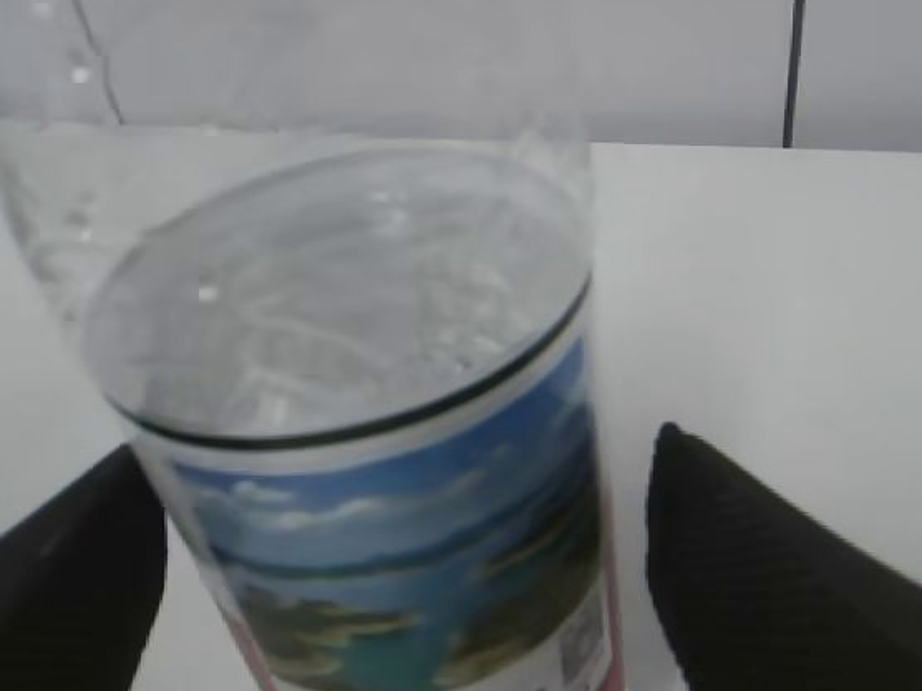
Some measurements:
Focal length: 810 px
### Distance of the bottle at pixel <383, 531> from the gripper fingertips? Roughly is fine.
4 cm.

